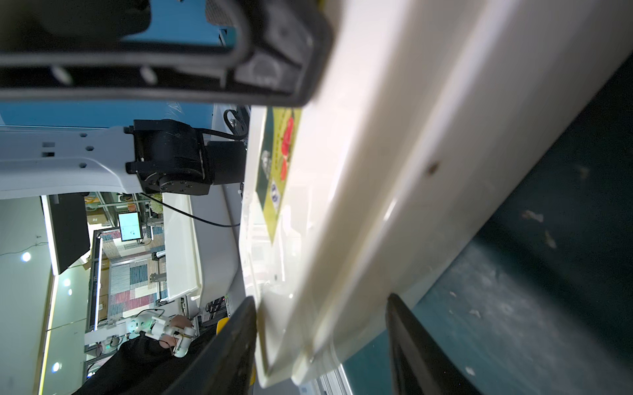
[request] Estimate how far from the lens the spot at pixel (283, 257) is. (in centimeters) No need to be exact. Reply in plain English.
[reply] Close to 8 centimeters.
[request] Estimate how far from the lens the spot at pixel (516, 305) is. (in centimeters) No need to be exact. Reply in plain English.
[reply] Close to 10 centimeters.
[request] Estimate how far from the lens the spot at pixel (508, 344) is. (in centimeters) No need to be exact. Reply in plain English.
[reply] Close to 10 centimeters.
[request] Estimate how far from the lens the spot at pixel (534, 265) is. (in centimeters) No need to be exact. Reply in plain English.
[reply] Close to 9 centimeters.
[request] Estimate how far from the lens the spot at pixel (321, 255) is. (in centimeters) No need to be exact. Reply in plain English.
[reply] Close to 6 centimeters.
[request] Estimate how far from the lens the spot at pixel (244, 103) is. (in centimeters) No need to be exact. Reply in plain English.
[reply] Close to 5 centimeters.
[request] How far away from the viewer does the spot at pixel (197, 242) sit? (in centimeters) No need to be exact. Reply in plain English.
[reply] That's 51 centimeters.
